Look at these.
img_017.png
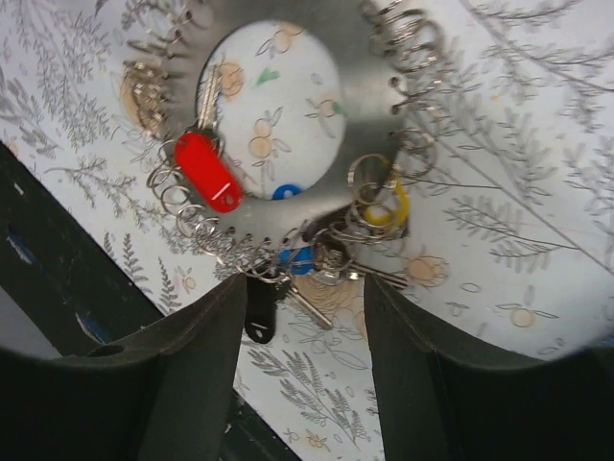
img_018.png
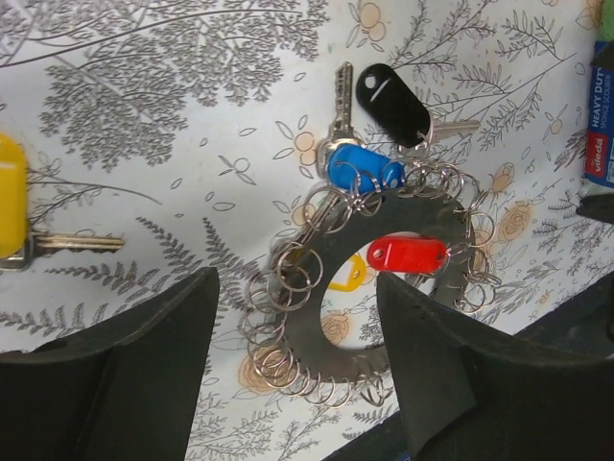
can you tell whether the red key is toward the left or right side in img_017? left
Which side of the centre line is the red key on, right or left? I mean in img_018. right
